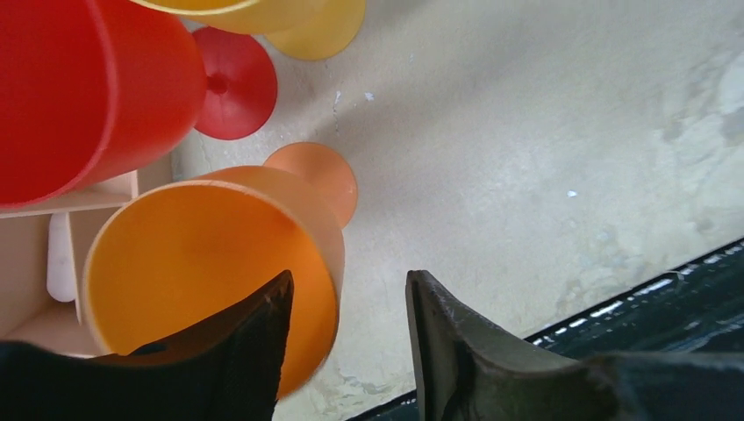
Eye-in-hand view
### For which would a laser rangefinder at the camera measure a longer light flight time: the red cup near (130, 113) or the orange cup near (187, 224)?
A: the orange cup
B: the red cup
A

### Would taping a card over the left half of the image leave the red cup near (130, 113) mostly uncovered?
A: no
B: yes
A

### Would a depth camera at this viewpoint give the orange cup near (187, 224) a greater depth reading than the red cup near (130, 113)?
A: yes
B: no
A

